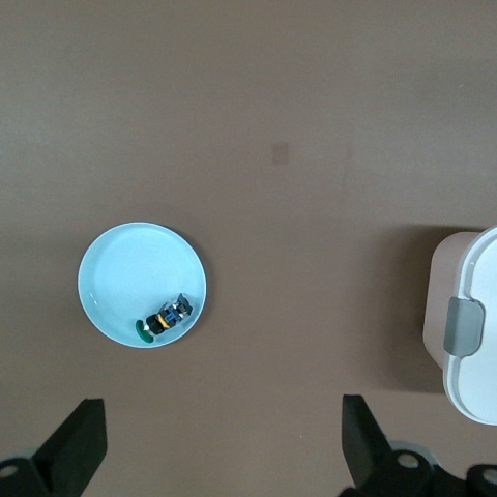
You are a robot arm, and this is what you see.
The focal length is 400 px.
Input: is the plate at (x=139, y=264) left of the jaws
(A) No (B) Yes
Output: B
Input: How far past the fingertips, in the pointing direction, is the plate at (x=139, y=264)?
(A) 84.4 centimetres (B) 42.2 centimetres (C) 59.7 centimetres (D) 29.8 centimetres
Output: B
